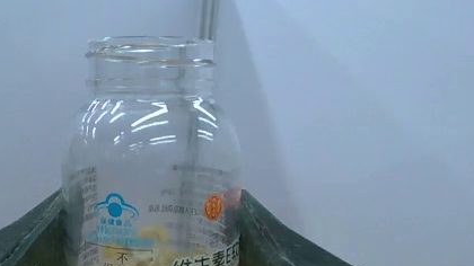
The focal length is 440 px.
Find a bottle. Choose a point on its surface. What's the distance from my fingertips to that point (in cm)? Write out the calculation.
Where the fingertips would meet: pixel (154, 199), depth ≈ 14.9 cm
Bottle: pixel (151, 246), depth ≈ 10.4 cm
Ahead = object depth - fingertip depth = 10.4 - 14.9 = -4.5 cm
Right of the fingertips ≈ 0.1 cm
Down from the fingertips ≈ 0.5 cm
Total distance = √(ahead² + right² + down²) = √((-4.5)² + 0.1² + 0.5²) = 4.5 cm
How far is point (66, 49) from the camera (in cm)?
81.1
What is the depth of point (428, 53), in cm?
57.8
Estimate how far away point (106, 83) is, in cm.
11.1
